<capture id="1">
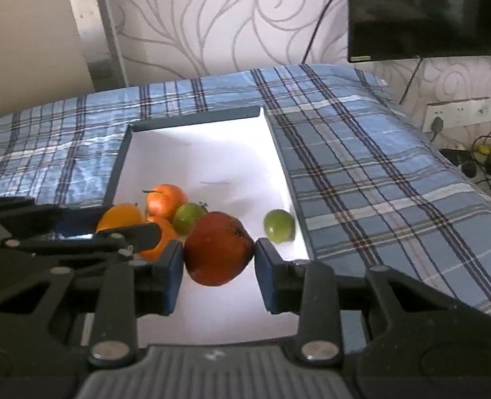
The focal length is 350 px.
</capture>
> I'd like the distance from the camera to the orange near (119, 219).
0.227m
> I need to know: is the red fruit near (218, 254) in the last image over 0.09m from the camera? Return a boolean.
true
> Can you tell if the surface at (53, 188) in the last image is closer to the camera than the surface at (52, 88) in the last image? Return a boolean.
true
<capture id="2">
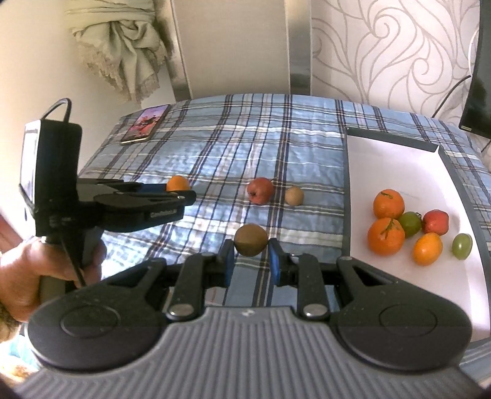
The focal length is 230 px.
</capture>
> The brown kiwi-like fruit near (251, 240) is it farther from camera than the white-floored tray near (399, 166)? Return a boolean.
false
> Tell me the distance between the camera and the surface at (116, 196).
0.163m
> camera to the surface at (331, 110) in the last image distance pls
0.420m
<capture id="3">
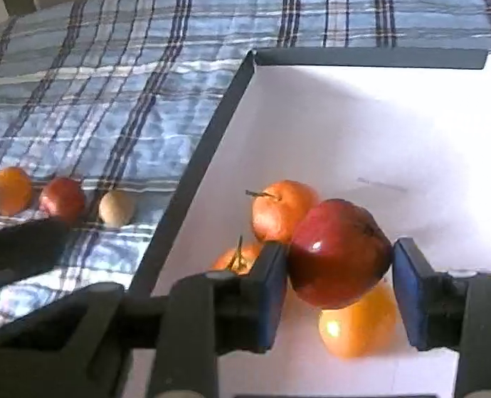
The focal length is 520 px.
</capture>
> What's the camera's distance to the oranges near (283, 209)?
0.266m
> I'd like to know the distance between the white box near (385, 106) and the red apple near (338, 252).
0.233m
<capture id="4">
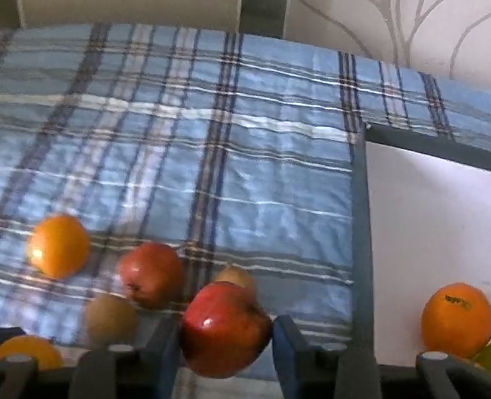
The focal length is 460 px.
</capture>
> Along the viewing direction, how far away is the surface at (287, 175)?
0.309m
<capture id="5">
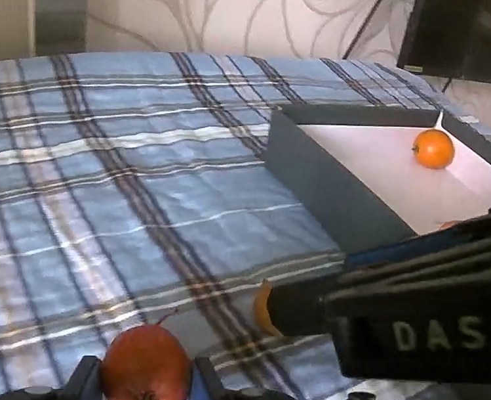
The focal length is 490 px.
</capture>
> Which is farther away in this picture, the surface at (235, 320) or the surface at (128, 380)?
the surface at (235, 320)
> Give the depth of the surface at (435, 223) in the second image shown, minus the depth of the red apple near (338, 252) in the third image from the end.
0.047m
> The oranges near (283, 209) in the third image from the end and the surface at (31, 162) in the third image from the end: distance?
0.232m
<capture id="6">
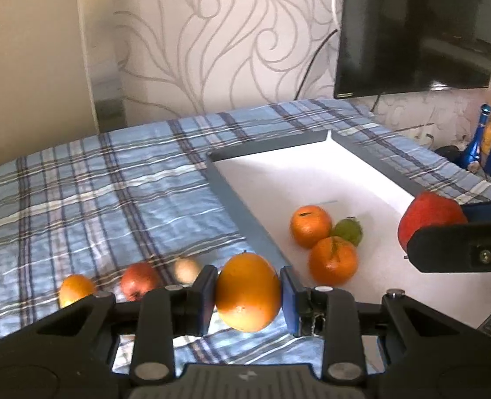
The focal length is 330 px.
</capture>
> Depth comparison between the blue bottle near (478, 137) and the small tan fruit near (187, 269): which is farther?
the blue bottle
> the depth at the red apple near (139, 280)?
0.231m
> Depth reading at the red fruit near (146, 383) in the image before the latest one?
0.132m
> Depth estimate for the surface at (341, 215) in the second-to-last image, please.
0.258m
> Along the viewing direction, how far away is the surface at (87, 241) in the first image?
0.170m
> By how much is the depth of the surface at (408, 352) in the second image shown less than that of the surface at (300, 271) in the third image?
0.108m
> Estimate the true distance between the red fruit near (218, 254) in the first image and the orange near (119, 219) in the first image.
0.117m
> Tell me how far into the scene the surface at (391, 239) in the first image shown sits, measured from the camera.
0.303m
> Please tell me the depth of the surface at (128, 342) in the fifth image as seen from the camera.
0.139m
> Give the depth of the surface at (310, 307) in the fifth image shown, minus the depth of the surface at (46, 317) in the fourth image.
-0.054m
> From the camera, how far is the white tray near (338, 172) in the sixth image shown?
0.393m
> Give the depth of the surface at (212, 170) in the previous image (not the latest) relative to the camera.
0.305m
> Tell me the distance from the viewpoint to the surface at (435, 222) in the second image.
0.184m
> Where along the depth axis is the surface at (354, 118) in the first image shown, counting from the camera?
0.460m
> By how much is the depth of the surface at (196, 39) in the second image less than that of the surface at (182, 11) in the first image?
0.118m
